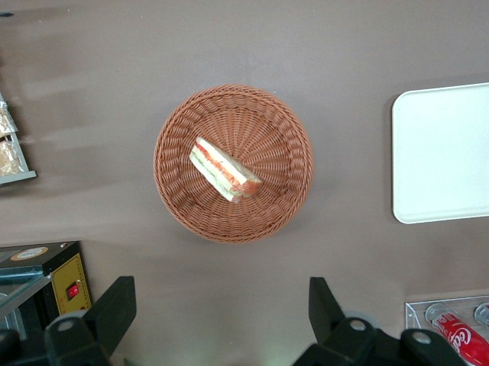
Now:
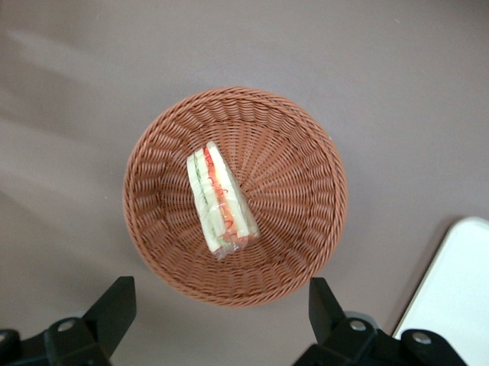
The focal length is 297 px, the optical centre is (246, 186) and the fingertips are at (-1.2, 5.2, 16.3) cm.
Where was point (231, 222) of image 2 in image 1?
[233, 178]
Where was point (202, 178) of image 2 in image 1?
[204, 162]
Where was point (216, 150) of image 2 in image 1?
[204, 141]
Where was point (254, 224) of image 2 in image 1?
[252, 174]
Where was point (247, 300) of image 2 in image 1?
[275, 225]
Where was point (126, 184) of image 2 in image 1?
[160, 192]
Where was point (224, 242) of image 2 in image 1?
[234, 191]
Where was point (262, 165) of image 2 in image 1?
[239, 135]
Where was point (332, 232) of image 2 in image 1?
[305, 154]
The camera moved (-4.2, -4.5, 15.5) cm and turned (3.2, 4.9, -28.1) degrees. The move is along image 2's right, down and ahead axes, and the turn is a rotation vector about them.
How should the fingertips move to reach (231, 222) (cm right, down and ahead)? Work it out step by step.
In image 1: (233, 178)
Lens distortion: small
Corrected for the turn = (233, 178) rotated by (-3.2, -4.9, 28.1) degrees = (210, 183)
Disparity in y = 183 - 222 = -39 px
Pixels from centre = 183 - 186 = -3 px
Depth = (focal length × move down - pixels from centre × move ahead) / disparity = (297 × (-4.5) - (-3) × 15.5) / (-39) = (-1336.5 - (-46.5)) / (-39) = -1290 / (-39) = 33.1 cm
Right of the camera = (x - centre x) × depth / focal length = (231 - 246) × 33.1 / 297 = -1.7 cm
Down from the camera = (y - centre y) × depth / focal length = (222 - 186) × 33.1 / 297 = 4.0 cm
Offset = (right, down, depth) - fingertips = (-1.7, 4.0, 33.1) - (-1.2, 5.2, 16.3) = (-0.5, -1.2, 16.8) cm
Would closing now pinch that exact spot? no
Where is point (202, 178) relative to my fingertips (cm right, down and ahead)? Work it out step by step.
In image 1: (204, 162)
Lens distortion: small
Corrected for the turn = (204, 162) rotated by (-3.2, -4.9, 28.1) degrees = (192, 155)
Disparity in y = 155 - 178 = -23 px
Pixels from centre = 155 - 186 = -31 px
Depth = (focal length × move down - pixels from centre × move ahead) / disparity = (297 × (-4.5) - (-31) × 15.5) / (-23) = (-1336.5 - (-480.5)) / (-23) = -856 / (-23) = 37.2 cm
Right of the camera = (x - centre x) × depth / focal length = (202 - 246) × 37.2 / 297 = -5.5 cm
Down from the camera = (y - centre y) × depth / focal length = (178 - 186) × 37.2 / 297 = -1.0 cm
Offset = (right, down, depth) - fingertips = (-5.5, -1.0, 37.2) - (-1.2, 5.2, 16.3) = (-4.3, -6.2, 20.9) cm
Would closing now pinch that exact spot? no
